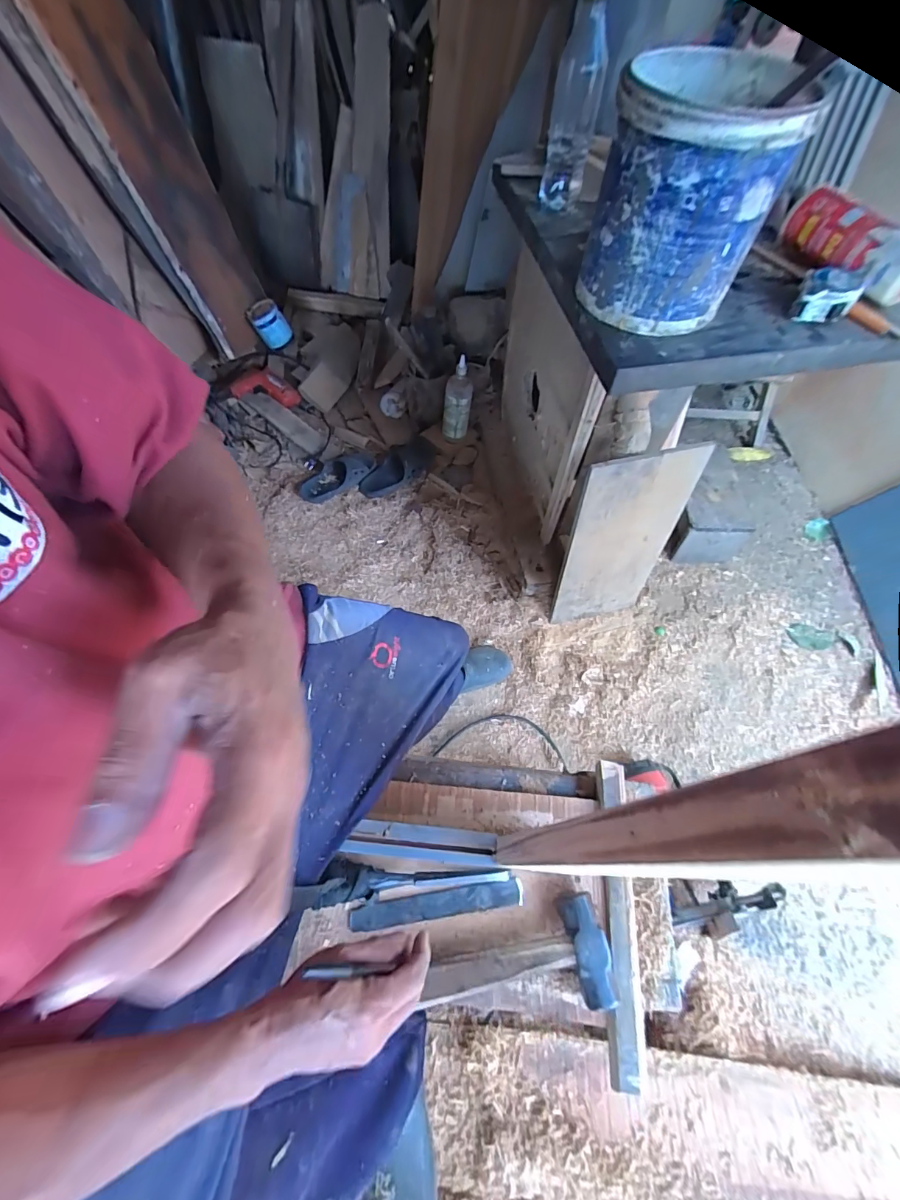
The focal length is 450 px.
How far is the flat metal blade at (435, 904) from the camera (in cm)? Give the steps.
Opposite edges: (348, 920), (522, 890)
Physical size ≈ 21.3 cm
Size in pixels = √((522 − 348)² + (920 − 890)²) = 177 px
Depth = focal length × physical size / size in pixels = 450 × 21.3 / 177 = 54.2 cm
